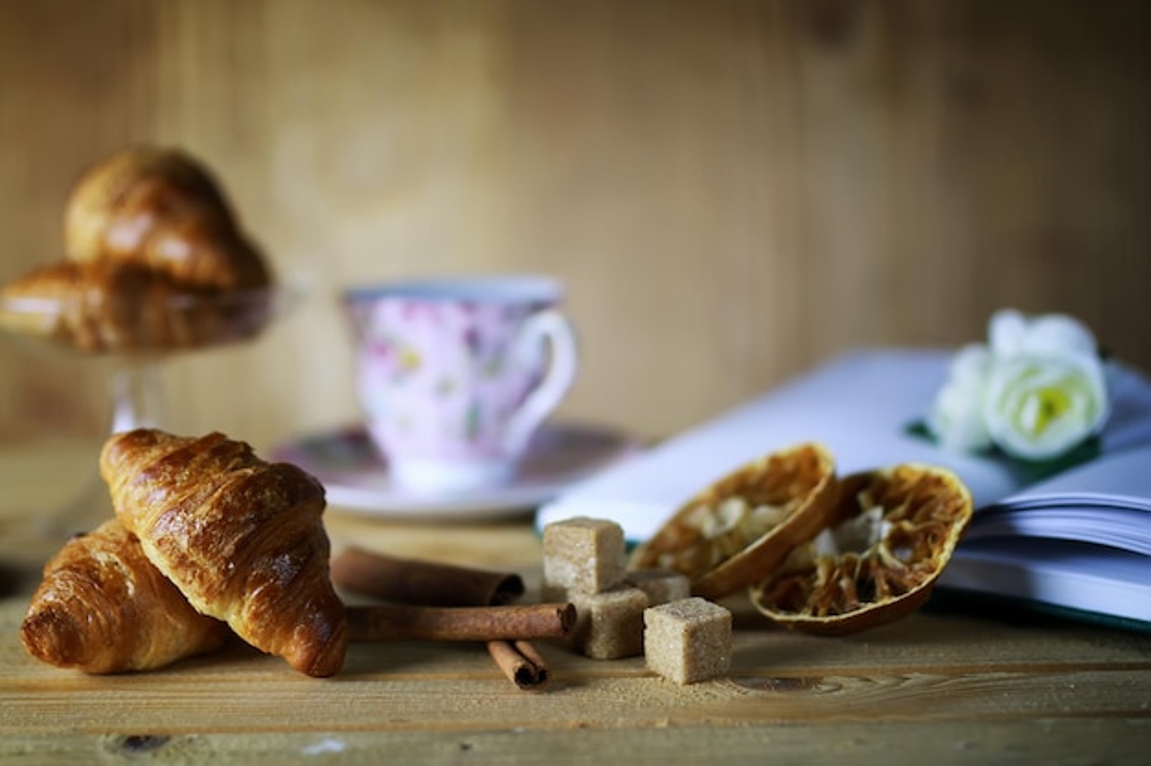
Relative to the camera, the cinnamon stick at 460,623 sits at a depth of 52.0cm.
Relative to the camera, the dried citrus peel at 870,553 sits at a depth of 53.9cm.
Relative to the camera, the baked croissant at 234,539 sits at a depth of 48.9cm.
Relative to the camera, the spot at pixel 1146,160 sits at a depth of 93.2cm.
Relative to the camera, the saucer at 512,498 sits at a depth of 66.3cm.
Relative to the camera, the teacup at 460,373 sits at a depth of 69.3cm.
